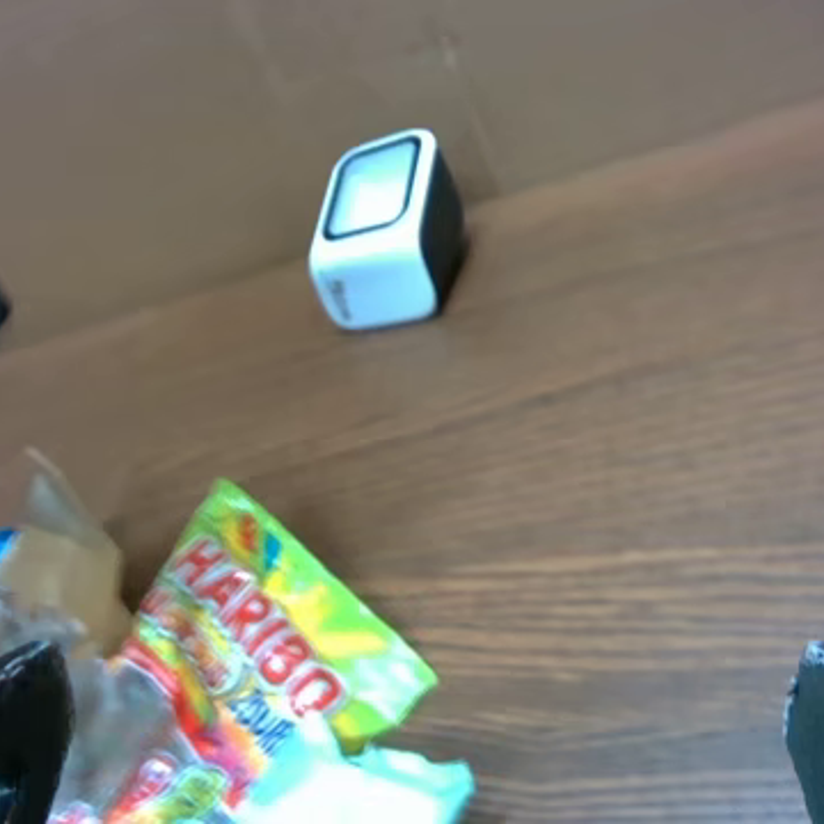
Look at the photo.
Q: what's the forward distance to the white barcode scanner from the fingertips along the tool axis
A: 0.423 meters
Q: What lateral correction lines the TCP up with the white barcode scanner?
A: Left: 0.028 meters
